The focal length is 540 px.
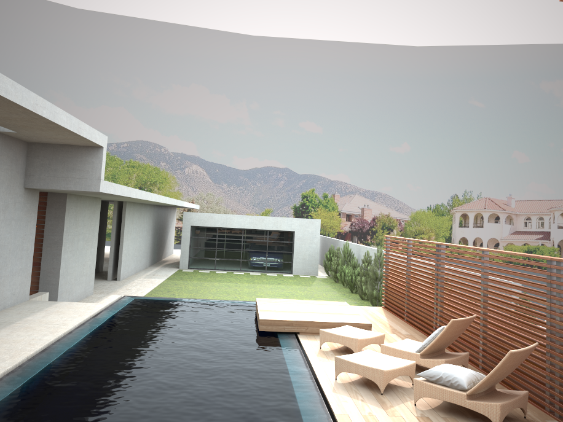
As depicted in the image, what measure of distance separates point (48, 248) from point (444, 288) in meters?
9.54

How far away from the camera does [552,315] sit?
6269mm

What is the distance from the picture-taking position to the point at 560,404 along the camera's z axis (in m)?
5.98

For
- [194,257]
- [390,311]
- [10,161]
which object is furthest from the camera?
[194,257]

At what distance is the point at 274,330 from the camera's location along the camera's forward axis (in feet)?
31.8

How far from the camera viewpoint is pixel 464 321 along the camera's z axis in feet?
24.4

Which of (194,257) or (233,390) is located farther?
(194,257)

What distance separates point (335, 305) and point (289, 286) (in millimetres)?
10356

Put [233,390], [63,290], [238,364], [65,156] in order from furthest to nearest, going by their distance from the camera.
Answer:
[63,290]
[65,156]
[238,364]
[233,390]

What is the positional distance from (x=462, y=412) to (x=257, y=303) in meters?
5.88

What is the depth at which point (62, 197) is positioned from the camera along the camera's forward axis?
13663 mm

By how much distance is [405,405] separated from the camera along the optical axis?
20.6 ft

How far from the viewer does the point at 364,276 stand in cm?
1912

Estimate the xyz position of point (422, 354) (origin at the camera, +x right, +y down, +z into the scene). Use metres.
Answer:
(1.92, 1.95, 7.54)

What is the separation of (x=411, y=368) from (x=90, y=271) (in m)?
11.9

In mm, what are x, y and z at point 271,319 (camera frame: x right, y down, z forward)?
(-166, 1899, 9706)

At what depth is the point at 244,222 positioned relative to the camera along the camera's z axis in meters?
26.9

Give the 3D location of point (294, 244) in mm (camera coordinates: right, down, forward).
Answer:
(629, 1636, 27210)

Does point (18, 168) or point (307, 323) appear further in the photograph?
point (18, 168)

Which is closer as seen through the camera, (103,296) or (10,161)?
(10,161)

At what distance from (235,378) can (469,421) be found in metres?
2.78

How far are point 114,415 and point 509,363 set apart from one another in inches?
158

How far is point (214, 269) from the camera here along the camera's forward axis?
88.4 ft
